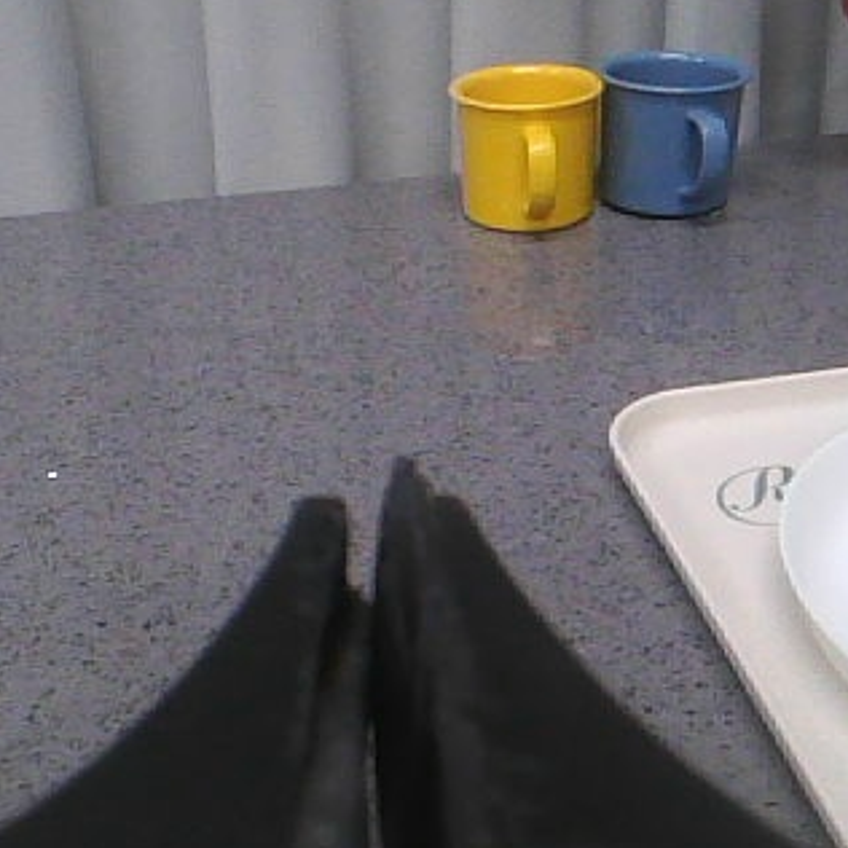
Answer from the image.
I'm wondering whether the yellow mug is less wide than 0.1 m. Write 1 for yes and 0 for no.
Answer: 1
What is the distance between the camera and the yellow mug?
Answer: 0.626 m
